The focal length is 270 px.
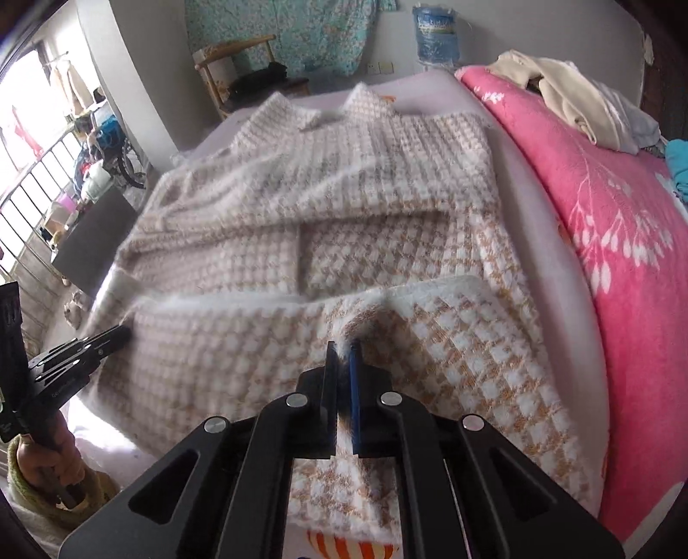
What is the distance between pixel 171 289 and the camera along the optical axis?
0.228m

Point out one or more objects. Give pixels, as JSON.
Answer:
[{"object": "wooden chair", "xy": [237, 47]}, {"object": "pink floral blanket", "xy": [602, 224]}, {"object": "railing", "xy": [30, 206]}, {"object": "cream garment", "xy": [572, 99]}, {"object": "water bottle", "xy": [437, 36]}]

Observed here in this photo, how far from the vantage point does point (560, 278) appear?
152mm

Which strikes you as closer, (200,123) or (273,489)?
(273,489)

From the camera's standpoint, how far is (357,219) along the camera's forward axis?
0.229 m

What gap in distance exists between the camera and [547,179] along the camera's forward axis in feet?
0.701

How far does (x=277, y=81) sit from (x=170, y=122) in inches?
27.69

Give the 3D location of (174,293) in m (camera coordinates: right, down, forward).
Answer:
(-0.162, 0.008, 0.221)

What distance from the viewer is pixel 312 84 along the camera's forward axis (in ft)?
4.361

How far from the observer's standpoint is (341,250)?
0.689ft

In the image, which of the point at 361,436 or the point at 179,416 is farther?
the point at 179,416

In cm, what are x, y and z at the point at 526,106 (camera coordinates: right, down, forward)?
(28.9, -27.8, 26.5)

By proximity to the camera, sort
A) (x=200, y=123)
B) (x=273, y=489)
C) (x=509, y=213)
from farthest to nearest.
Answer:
(x=200, y=123) → (x=509, y=213) → (x=273, y=489)

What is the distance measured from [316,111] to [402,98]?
0.189 meters

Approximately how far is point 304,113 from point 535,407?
43.3 cm

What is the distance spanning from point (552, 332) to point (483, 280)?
0.064 m

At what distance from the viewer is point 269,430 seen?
0.212 ft

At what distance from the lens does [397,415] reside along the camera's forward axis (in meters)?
0.071
